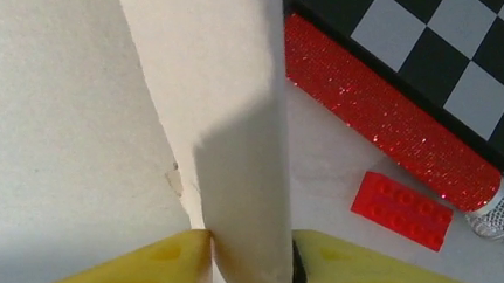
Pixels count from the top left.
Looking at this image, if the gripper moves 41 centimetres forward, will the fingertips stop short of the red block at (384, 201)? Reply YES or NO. NO
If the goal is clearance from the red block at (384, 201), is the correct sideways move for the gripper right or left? left
